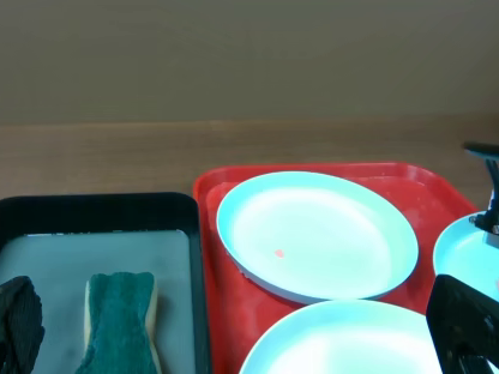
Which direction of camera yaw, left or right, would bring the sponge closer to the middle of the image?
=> Left
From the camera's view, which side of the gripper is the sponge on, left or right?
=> Left
